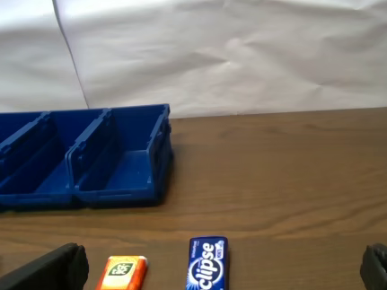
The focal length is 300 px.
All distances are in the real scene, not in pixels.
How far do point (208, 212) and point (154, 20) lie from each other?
0.364 meters

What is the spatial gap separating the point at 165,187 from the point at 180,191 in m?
0.025

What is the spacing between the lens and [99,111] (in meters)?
0.493

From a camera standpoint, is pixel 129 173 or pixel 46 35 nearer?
pixel 129 173

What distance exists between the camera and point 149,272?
29.8 cm

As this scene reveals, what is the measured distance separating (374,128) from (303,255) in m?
0.347

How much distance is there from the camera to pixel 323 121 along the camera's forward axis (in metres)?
0.559

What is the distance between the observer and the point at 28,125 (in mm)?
457

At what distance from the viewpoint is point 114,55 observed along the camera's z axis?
58.0 centimetres

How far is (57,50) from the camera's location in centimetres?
58.5

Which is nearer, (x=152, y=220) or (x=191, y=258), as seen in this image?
(x=191, y=258)

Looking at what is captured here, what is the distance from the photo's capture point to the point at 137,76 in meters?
0.598

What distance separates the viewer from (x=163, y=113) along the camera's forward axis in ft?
1.450

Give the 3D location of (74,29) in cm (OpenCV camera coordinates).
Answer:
(-21.2, -20.7, 56.3)

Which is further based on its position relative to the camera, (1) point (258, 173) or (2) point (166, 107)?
(2) point (166, 107)

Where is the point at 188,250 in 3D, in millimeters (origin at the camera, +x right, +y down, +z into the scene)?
(-5, 115, 317)

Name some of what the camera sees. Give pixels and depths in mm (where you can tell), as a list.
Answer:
- white sheet (284, 43): 545 mm
- blue box (208, 272): 262 mm
- tray (59, 160)
- orange box (122, 278): 275 mm

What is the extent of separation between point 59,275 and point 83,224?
318mm
